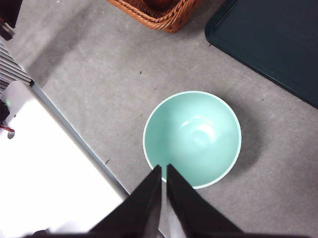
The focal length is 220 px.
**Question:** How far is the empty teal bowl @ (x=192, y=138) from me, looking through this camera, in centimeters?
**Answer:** 31.4 cm

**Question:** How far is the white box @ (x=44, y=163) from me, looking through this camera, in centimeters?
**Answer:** 39.7 cm

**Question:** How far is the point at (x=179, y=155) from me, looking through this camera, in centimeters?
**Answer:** 30.3 cm

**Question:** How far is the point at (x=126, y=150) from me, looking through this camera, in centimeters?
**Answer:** 35.4 cm

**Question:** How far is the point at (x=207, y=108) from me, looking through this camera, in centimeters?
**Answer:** 29.0 cm

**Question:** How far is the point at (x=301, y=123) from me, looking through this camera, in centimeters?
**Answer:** 28.3 cm

